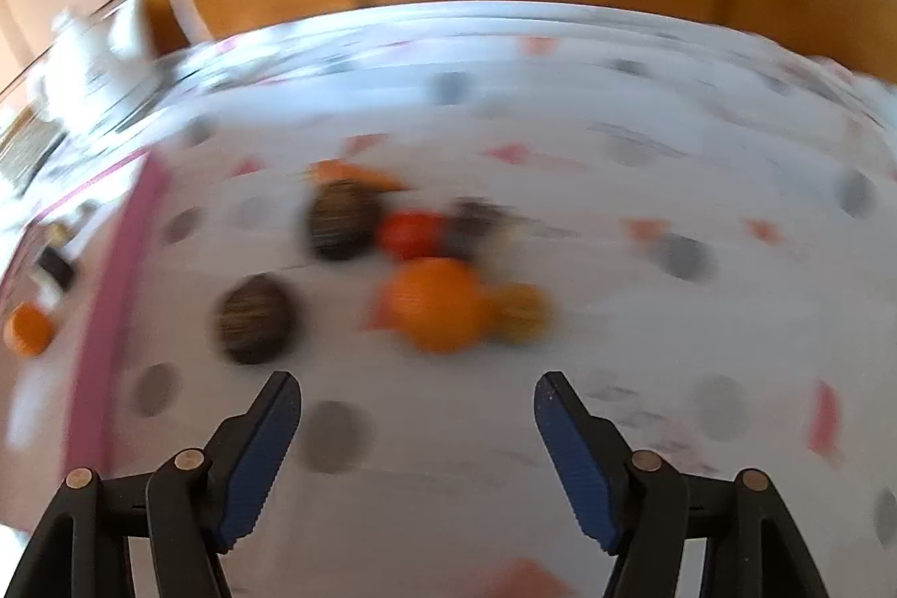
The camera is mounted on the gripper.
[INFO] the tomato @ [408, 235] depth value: 18 cm
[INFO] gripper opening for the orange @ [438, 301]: 4 cm
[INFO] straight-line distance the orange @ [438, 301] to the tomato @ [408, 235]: 5 cm
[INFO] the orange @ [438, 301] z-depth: 15 cm
